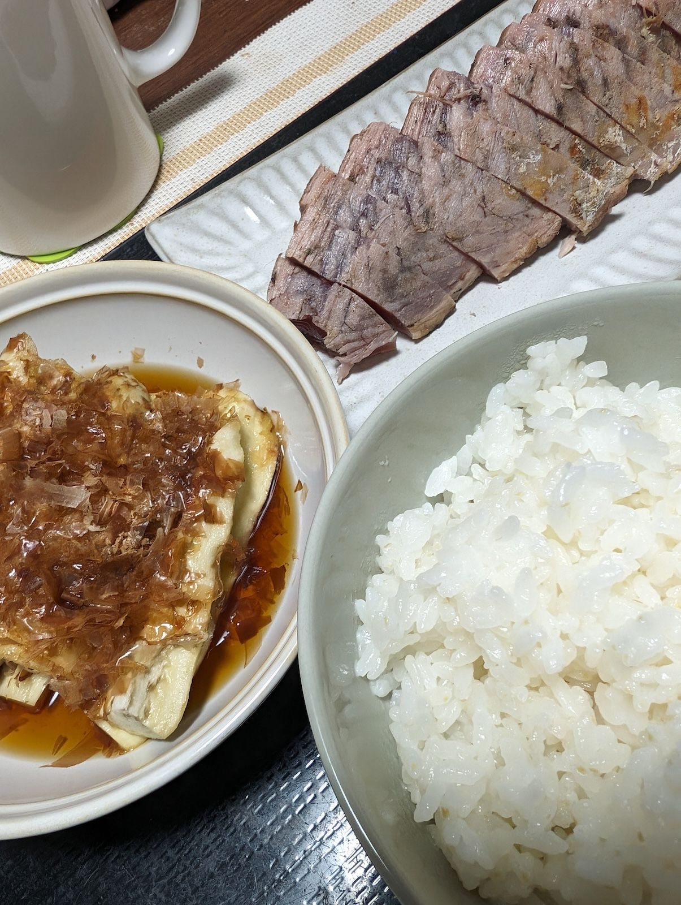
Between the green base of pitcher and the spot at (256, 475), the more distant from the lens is the green base of pitcher.
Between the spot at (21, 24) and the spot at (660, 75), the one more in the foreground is the spot at (21, 24).
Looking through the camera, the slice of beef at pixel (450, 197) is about 0.314 metres away.
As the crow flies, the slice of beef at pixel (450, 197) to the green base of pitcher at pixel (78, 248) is 0.134 metres.
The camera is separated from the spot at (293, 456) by 0.287 metres.
